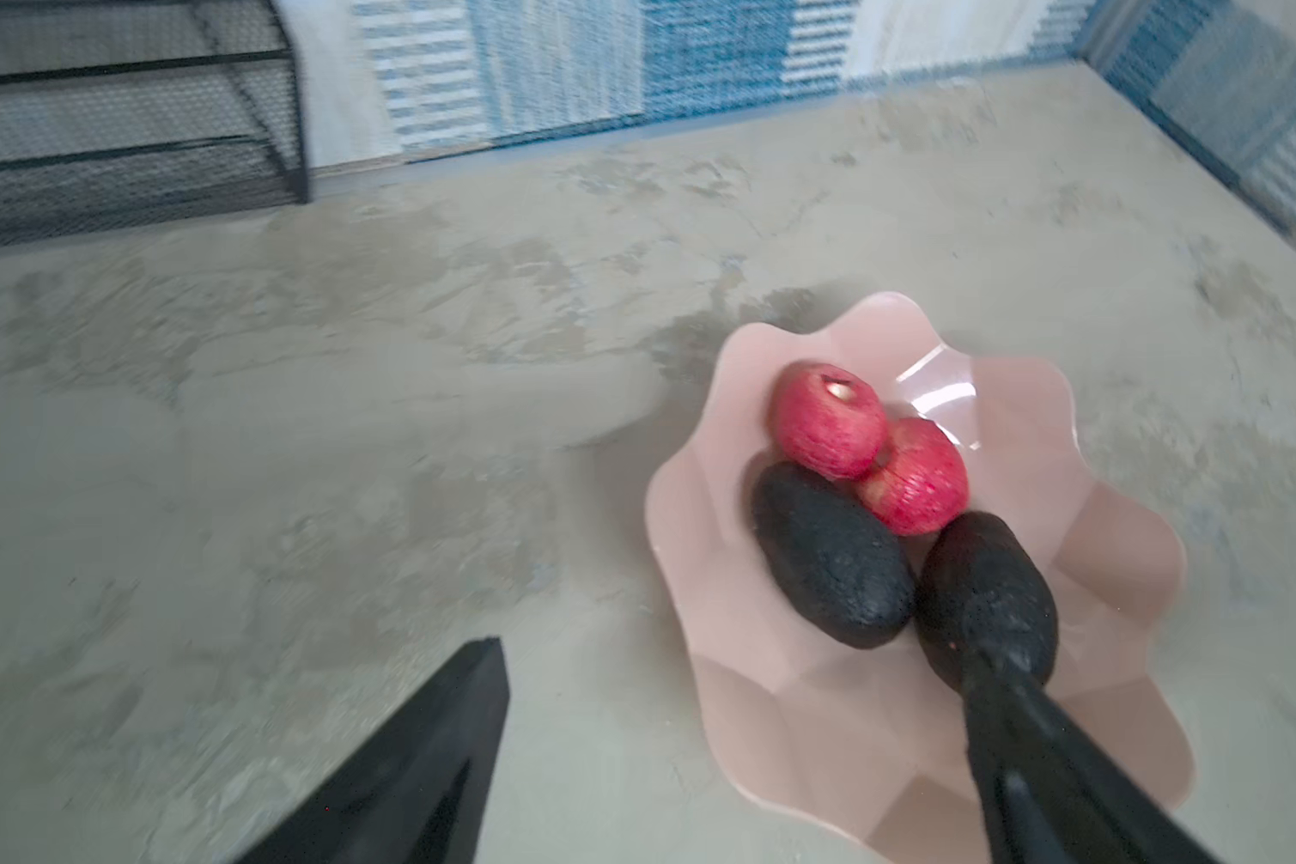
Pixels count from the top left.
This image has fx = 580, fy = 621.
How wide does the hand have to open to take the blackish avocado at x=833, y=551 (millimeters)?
Something like 53 mm.
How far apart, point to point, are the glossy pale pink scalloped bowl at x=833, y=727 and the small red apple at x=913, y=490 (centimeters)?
Looks like 10.6 cm.
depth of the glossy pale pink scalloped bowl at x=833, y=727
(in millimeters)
The glossy pale pink scalloped bowl at x=833, y=727 sits about 253 mm away.
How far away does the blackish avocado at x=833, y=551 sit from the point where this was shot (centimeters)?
It's 26.3 cm away.
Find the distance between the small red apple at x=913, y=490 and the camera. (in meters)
Close to 0.287 m.
